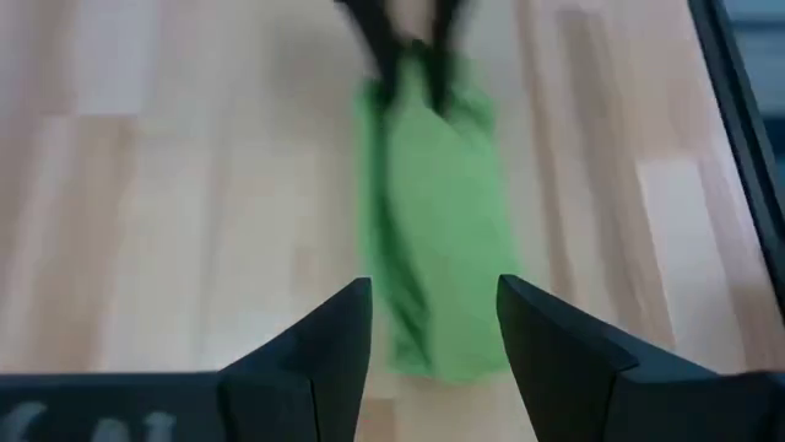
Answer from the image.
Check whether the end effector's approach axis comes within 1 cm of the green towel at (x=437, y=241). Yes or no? no
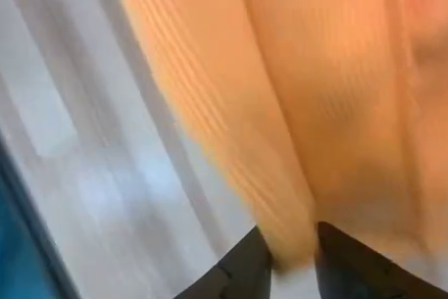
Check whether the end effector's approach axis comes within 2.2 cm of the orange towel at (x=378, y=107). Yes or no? no
